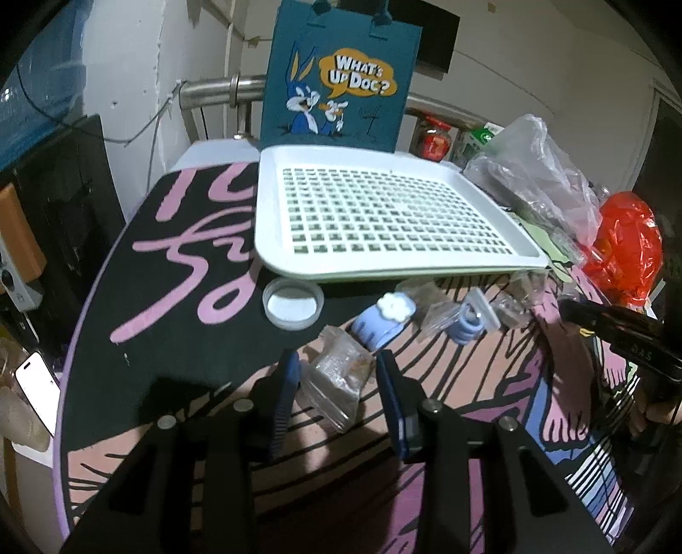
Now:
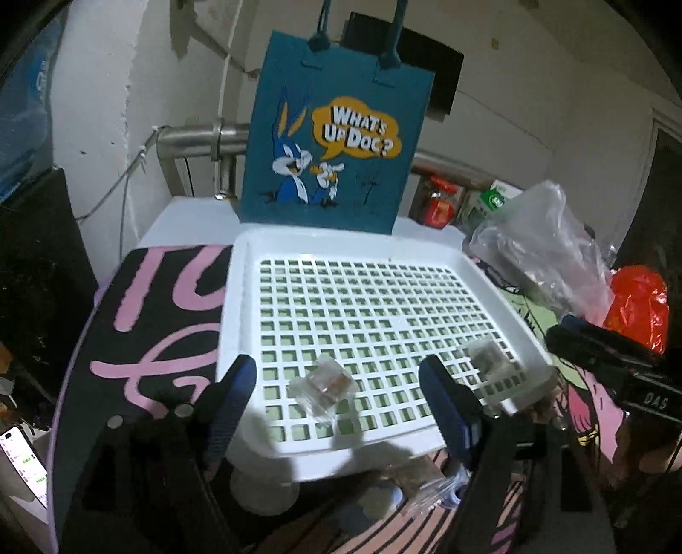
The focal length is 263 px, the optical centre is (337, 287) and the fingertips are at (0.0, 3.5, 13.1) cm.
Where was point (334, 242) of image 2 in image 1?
[344, 155]
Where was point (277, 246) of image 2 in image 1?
[297, 158]
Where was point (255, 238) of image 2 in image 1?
[278, 151]
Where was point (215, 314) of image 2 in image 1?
[246, 202]
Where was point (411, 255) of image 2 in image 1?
[410, 169]
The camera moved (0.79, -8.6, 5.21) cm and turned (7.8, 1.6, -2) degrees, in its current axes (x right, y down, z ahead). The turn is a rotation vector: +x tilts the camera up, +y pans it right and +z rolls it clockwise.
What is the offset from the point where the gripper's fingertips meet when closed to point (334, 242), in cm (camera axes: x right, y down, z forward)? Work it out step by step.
In image 1: (344, 155)
Lens distortion: too large to triangulate
Depth by eye ≈ 31.3 cm
Right of the camera ≈ -0.4 cm
Down from the camera ≈ -5.5 cm
From the fingertips = (right, down, depth) − fingertips = (-0.4, -5.5, 31.3) − (0.0, 3.5, 13.1) = (-0.4, -9.0, 18.2) cm
Between the fingers? no
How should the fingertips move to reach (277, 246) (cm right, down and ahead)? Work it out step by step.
In image 1: (297, 158)
Lens distortion: too large to triangulate
Depth by eye ≈ 29.5 cm
Right of the camera ≈ -7.0 cm
Down from the camera ≈ -4.8 cm
From the fingertips = (right, down, depth) − fingertips = (-7.0, -4.8, 29.5) − (0.0, 3.5, 13.1) = (-7.0, -8.3, 16.4) cm
Between the fingers? no
